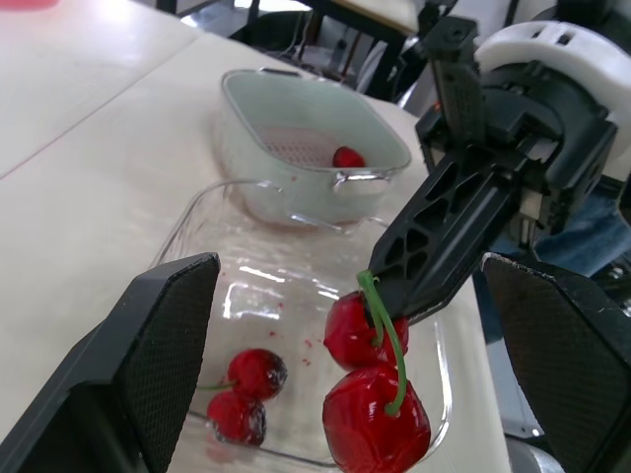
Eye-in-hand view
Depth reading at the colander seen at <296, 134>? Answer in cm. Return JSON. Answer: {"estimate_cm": 41.5}
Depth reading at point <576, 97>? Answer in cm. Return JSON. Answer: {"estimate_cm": 12.1}
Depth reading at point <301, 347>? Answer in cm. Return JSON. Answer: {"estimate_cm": 25.3}
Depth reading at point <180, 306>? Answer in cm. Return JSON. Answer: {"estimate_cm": 7.4}
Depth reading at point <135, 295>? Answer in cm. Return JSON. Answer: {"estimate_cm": 6.9}
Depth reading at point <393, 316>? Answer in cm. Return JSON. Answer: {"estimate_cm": 11.6}
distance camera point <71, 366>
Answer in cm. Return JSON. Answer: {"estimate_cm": 5.7}
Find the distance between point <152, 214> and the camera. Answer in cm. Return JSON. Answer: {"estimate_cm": 29.4}
